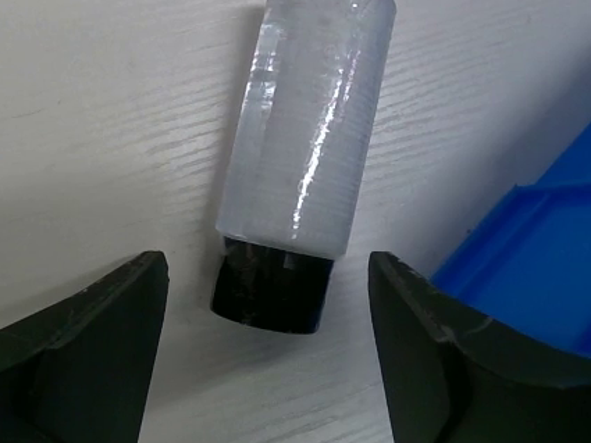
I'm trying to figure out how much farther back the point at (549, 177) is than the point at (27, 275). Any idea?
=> Close to 3.8 centimeters.
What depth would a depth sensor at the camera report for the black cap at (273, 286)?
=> Looks like 13.1 centimeters.
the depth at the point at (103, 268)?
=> 14.5 centimeters from the camera.
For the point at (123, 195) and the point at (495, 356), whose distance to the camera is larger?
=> The point at (123, 195), it's more distant.
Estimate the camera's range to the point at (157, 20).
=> Approximately 14.7 centimeters.
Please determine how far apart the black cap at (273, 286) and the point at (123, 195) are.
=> It's about 4.9 centimeters.
